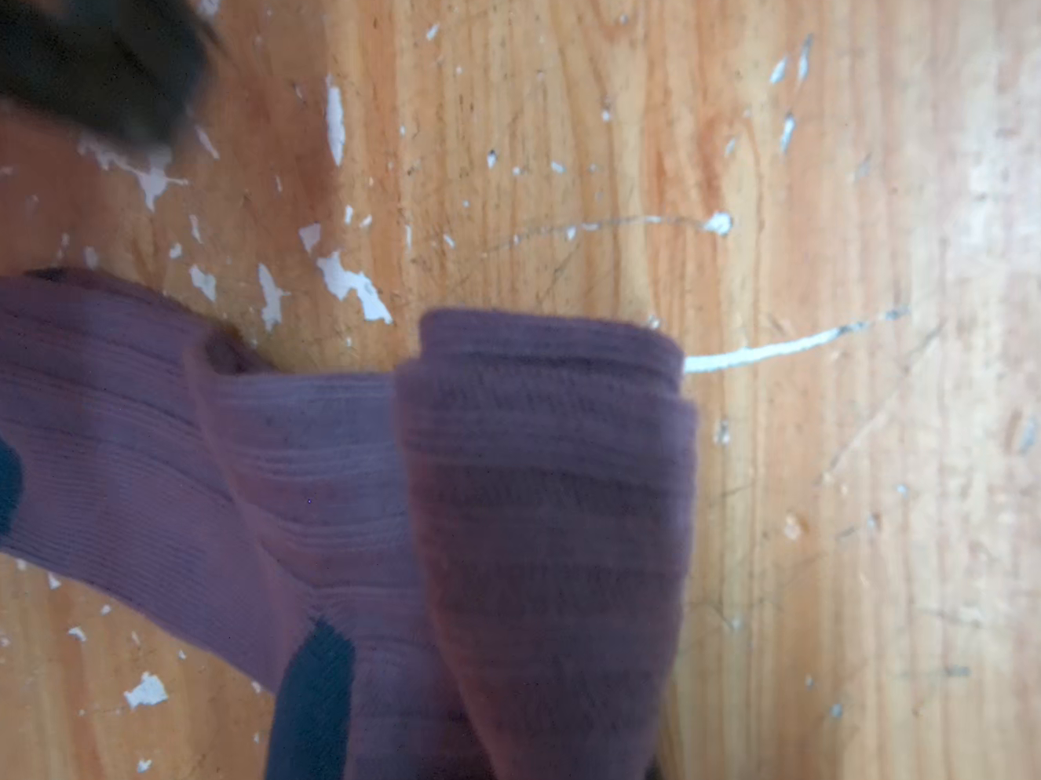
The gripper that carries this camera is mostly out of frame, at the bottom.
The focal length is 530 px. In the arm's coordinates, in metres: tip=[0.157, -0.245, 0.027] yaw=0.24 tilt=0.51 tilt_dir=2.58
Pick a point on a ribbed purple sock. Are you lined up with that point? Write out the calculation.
Ribbed purple sock: at (294, 498)
Spot straight below the gripper: (594, 684)
Error right in the image ≈ -0.056 m
Error up in the image ≈ 0.037 m
Image right, in the arm's axes = (cos(yaw), sin(yaw)) = (cos(0.24), sin(0.24)) = (0.971, 0.238)
Image up, in the arm's axes = (-sin(yaw), cos(yaw)) = (-0.238, 0.971)
Move = error right × image right + error up × image up = -0.056 × (0.971, 0.238) + 0.037 × (-0.238, 0.971) = (-0.063, 0.023) m
Target = tip + move = (0.157, -0.245) + (-0.063, 0.023) = (0.094, -0.222) m
Length of the move = √((-0.063)² + 0.023²) = 0.067 m
Lined up (within 0.02 m)? 0.067 ≥ 0.02, so no
